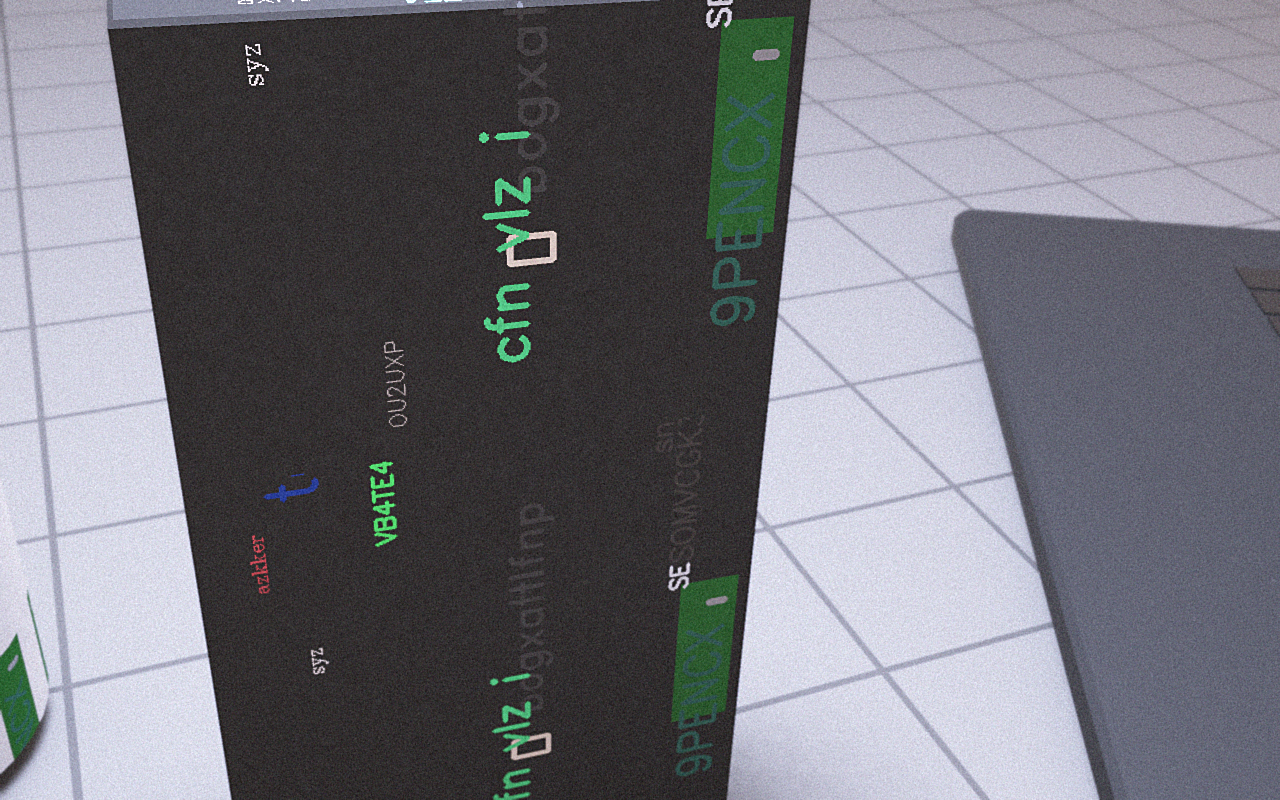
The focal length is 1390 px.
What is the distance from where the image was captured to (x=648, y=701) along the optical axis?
251 mm

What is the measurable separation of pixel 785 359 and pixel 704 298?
24.7cm

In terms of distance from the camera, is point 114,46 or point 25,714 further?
point 25,714

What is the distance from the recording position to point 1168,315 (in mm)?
466

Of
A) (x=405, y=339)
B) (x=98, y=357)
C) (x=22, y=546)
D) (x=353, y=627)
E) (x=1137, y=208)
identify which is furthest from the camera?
(x=1137, y=208)

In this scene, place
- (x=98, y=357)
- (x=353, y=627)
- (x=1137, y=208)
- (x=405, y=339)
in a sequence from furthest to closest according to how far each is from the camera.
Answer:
(x=1137, y=208) > (x=98, y=357) > (x=353, y=627) > (x=405, y=339)

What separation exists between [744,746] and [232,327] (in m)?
0.166

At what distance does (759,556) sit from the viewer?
1.198 ft

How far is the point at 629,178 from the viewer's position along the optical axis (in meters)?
0.196

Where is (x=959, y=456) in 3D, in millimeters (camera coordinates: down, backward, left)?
(17, -410, -94)

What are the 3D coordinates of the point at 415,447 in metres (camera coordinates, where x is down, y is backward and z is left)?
(0.007, -0.207, 0.033)

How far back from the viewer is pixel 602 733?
252 mm

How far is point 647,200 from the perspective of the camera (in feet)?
0.651

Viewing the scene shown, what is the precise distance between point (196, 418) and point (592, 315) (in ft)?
0.190

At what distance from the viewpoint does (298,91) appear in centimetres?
17.5

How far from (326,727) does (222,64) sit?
0.369 feet

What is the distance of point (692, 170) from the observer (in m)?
0.198

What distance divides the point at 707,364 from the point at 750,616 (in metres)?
0.142

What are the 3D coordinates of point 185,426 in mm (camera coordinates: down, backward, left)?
(4, -193, 63)

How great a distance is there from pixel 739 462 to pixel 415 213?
0.071m

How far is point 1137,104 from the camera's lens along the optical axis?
2.246ft

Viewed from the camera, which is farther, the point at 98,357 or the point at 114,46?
the point at 98,357
